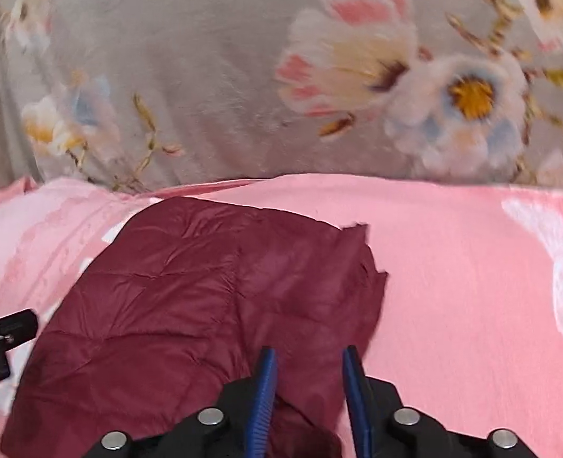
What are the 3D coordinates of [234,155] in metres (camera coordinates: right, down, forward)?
(-0.072, -0.111, 0.481)

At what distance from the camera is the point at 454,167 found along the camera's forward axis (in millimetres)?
433

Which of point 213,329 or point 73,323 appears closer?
point 213,329

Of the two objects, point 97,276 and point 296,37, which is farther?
point 296,37

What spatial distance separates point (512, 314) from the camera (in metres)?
0.232

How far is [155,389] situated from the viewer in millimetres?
153

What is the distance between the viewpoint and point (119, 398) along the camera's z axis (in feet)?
0.501

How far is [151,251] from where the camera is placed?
255 millimetres

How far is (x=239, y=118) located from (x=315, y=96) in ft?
0.356

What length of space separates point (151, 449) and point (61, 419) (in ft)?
0.475

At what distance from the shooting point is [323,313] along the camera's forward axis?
0.626ft

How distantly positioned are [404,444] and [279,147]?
1.425 feet

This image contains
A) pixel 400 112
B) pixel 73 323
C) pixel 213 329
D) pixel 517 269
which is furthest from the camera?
pixel 400 112

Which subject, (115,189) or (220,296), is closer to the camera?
(220,296)

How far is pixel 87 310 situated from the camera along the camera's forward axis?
218mm

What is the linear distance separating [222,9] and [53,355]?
0.395 meters

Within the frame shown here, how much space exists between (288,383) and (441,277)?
7.79 inches

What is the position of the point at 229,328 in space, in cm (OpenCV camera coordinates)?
(-3.2, 5.8, 18.7)

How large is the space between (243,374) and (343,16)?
37.0 cm

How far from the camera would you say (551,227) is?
1.101 feet

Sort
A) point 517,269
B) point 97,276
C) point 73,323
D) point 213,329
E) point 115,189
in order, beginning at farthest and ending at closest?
point 115,189
point 517,269
point 97,276
point 73,323
point 213,329

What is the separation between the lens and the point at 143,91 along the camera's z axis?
16.64 inches

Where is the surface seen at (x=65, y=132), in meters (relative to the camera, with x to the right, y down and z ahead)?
(-0.405, -0.192, 0.496)
